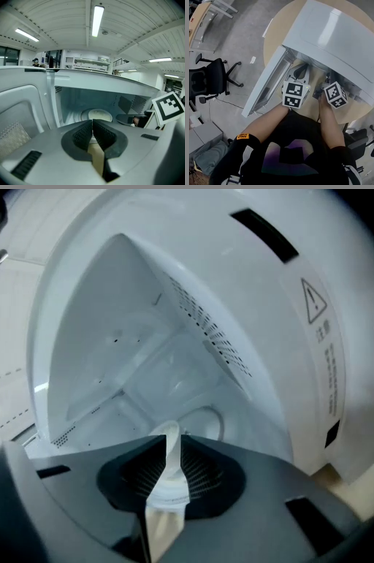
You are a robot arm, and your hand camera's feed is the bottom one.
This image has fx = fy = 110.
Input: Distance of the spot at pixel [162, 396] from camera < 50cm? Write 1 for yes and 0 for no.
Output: 1
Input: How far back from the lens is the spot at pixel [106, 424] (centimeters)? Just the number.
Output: 22.6
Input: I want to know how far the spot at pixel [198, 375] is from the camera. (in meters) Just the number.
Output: 0.295
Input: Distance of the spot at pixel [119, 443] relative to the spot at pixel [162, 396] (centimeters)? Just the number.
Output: 17.8
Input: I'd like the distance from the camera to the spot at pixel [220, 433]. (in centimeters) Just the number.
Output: 16.1
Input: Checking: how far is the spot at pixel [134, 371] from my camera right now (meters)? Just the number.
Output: 0.296
